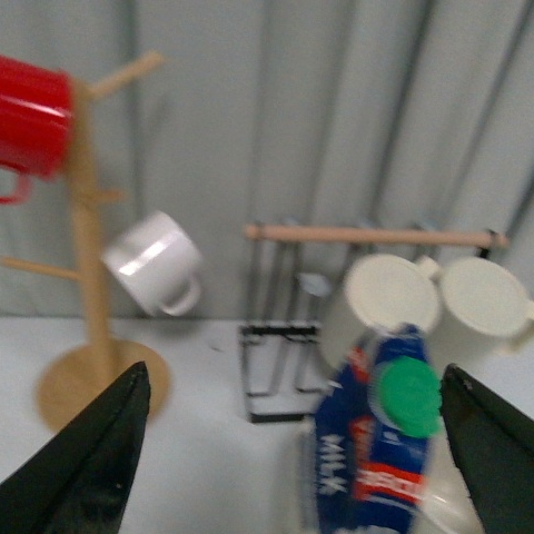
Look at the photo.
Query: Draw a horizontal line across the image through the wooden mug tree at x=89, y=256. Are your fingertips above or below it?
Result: The fingertips appear below the wooden mug tree at x=89, y=256 in the image.
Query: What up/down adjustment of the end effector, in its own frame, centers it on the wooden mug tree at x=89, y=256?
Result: The gripper should go 9.1 cm down.
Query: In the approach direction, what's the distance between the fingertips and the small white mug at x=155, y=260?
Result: 24.4 cm from the fingertips.
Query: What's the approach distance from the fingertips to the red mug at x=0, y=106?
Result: Approx. 18.4 cm.
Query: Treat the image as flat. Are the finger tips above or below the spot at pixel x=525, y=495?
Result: In the image, the finger tips are above the spot at pixel x=525, y=495.
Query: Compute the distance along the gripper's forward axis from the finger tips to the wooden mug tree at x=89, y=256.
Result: 22.7 cm forward.
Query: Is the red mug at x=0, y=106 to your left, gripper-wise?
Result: Yep.
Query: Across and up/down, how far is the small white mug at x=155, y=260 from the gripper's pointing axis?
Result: It's 8.3 cm left and 10.3 cm down.
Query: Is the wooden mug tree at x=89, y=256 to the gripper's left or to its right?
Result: I'm going with left.
